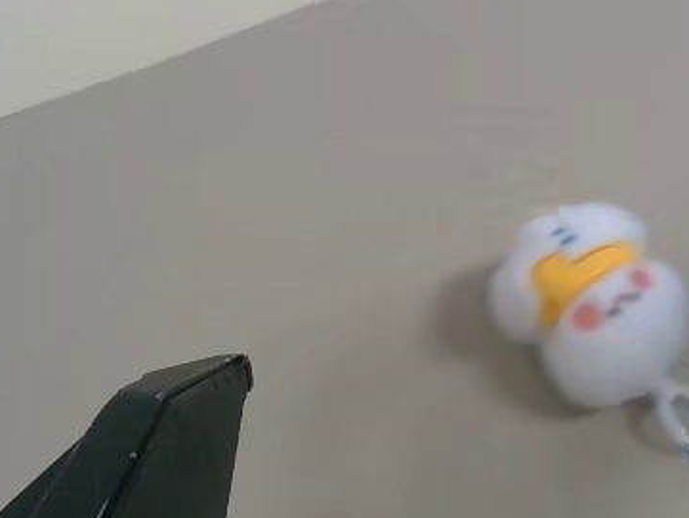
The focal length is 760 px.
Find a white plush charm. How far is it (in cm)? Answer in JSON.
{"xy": [579, 289], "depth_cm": 22.3}
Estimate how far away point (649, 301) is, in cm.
22.0
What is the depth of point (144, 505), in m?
0.067
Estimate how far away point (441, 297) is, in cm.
26.9
